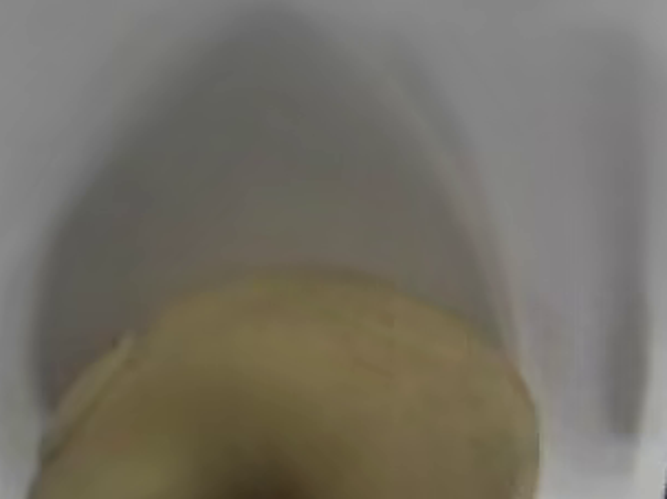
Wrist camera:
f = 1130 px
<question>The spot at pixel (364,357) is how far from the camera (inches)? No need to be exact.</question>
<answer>5</answer>
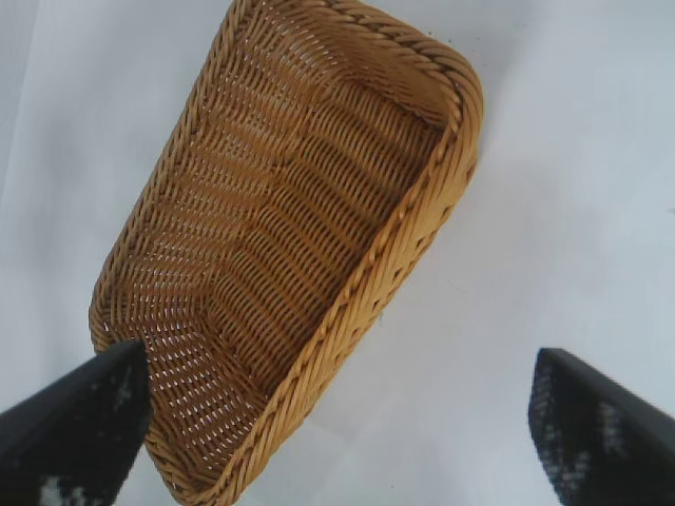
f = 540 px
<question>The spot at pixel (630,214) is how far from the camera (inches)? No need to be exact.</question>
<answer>10</answer>
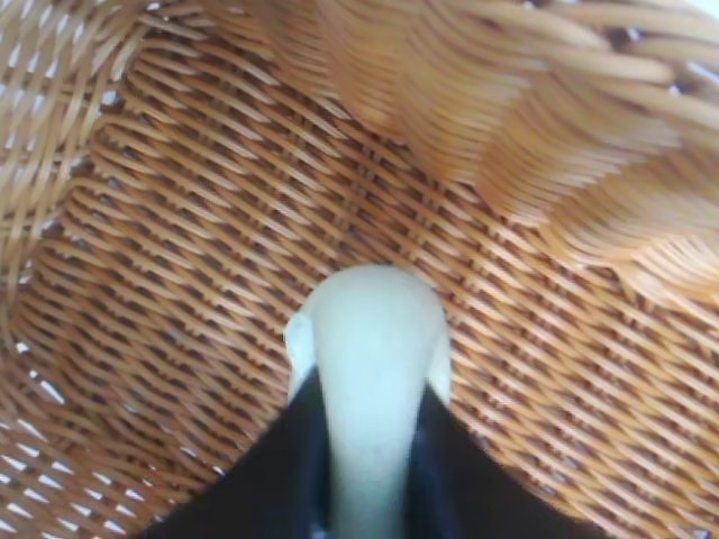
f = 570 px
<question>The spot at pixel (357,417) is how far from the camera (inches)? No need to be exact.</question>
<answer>4</answer>
